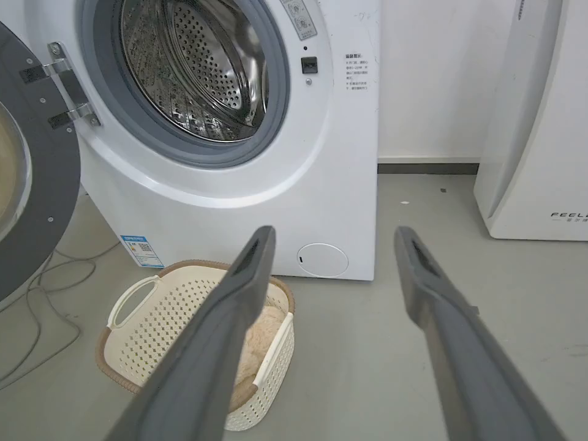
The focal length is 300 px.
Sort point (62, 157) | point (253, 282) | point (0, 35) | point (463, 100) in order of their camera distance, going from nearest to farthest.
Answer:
point (253, 282)
point (0, 35)
point (62, 157)
point (463, 100)

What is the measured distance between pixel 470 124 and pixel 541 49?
415 mm

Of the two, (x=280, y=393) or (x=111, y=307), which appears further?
(x=111, y=307)

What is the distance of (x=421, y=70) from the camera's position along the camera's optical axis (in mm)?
816

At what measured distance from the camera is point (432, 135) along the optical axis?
0.926 metres

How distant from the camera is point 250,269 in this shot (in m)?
0.094

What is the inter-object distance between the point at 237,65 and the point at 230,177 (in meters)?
0.392

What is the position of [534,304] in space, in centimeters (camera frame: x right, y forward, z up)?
(51.4, 58.8, -18.2)

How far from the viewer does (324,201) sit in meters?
0.557

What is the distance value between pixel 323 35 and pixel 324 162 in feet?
0.602

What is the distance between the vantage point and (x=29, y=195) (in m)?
0.510

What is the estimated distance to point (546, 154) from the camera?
1.794 feet

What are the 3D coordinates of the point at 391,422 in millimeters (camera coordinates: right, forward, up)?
(162, 485, -336)

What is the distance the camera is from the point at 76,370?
67.4 cm

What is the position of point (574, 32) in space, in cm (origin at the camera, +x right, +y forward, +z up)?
(44.4, 41.3, 30.0)

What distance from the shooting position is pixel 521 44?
0.534m

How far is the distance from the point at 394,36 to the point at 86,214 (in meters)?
1.202

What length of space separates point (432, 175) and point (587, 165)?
19.52 inches

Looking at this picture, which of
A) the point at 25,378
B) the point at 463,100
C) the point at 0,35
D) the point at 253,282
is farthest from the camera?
the point at 463,100

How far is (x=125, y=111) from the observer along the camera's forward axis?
0.567 meters

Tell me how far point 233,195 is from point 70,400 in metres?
0.512

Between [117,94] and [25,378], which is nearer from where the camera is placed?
[117,94]

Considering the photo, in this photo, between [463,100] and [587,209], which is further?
[463,100]
